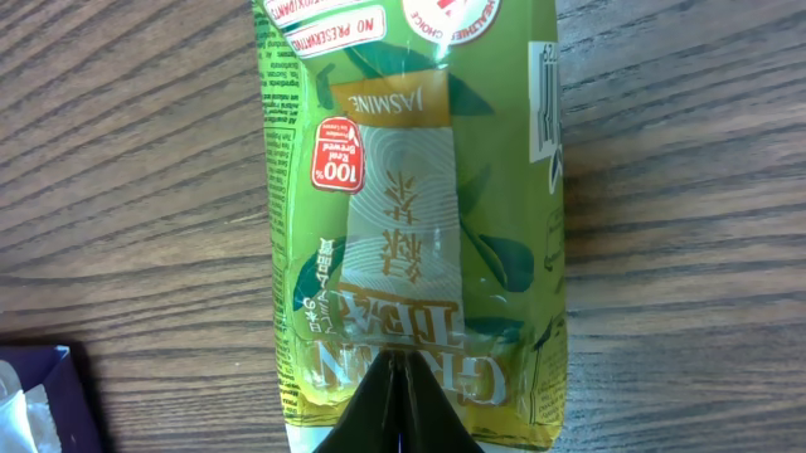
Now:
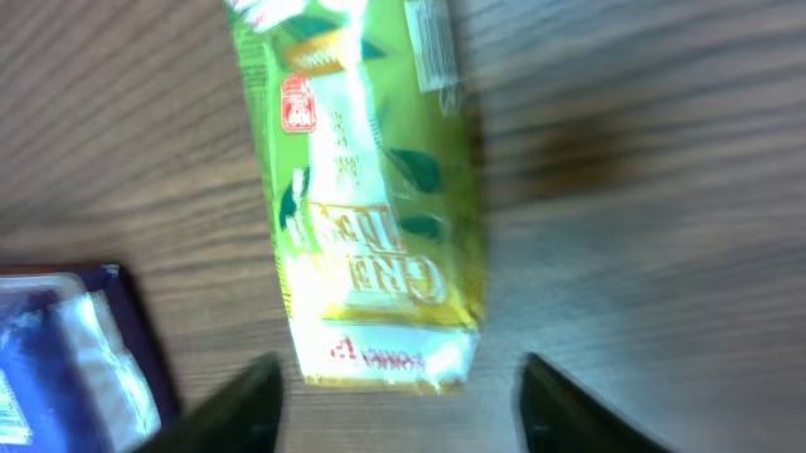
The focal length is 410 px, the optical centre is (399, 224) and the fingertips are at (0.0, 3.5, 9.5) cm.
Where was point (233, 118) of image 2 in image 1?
[245, 178]
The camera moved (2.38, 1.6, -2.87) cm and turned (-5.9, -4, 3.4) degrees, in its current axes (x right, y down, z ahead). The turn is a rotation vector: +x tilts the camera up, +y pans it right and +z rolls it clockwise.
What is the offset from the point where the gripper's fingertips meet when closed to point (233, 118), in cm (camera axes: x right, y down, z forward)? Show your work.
In image 1: (245, 178)
Lens distortion: small
Corrected for the turn = (245, 178) rotated by (5.9, 4, -3.4) degrees = (271, 145)
Parallax in x = 271 - 233 = 38 px
Pixels from centre = 271 - 399 = -128 px
Depth = (focal length · move right - pixels from centre · move ahead) / parallax = (410 · 2.38 - (-128) · (-2.87)) / 38 = (975.8 - 367.36) / 38 = 608.44 / 38 = 16.0 cm
Right of the camera = (x - centre x) · depth / focal length = (233 - 399) · 16.0 / 410 = -6.5 cm
Down from the camera = (y - centre y) · depth / focal length = (118 - 224) · 16.0 / 410 = -4.1 cm
Offset = (right, down, depth) - fingertips = (-6.5, -4.1, 16.0) - (0.0, 3.5, 9.5) = (-6.5, -7.6, 6.5) cm
Between the fingers? no
